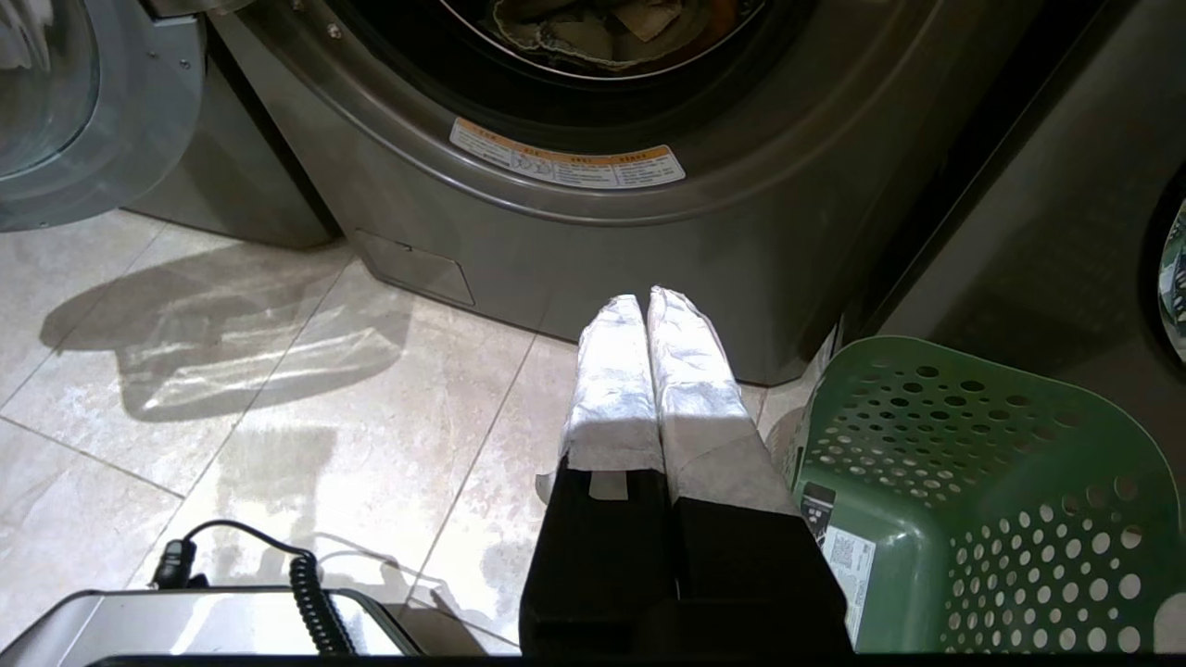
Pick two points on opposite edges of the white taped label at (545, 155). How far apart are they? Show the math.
True size ≈ 24.2 cm
Opposite edges: (453, 143), (685, 175)
Size in the image = √((685 - 453)² + (175 - 143)²) = 234 px
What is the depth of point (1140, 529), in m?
0.460
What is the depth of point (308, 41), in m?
0.553
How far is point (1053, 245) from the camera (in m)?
0.435
